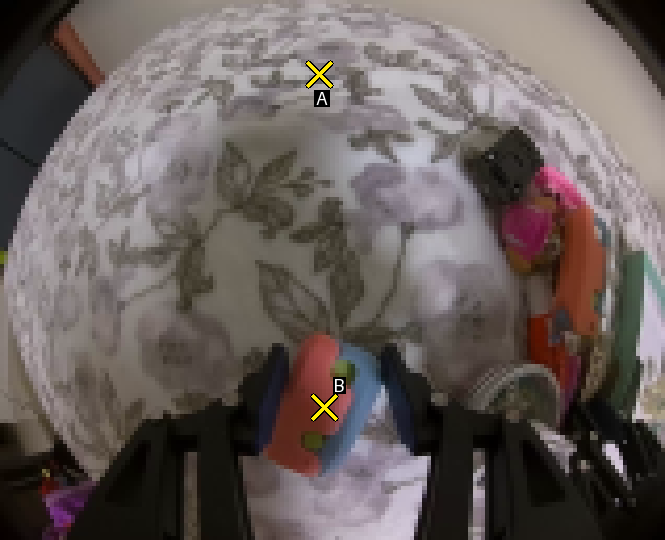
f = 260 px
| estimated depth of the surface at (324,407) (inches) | 4.0 |
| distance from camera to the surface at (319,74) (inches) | 6.3 |
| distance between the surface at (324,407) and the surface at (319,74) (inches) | 9.4 |
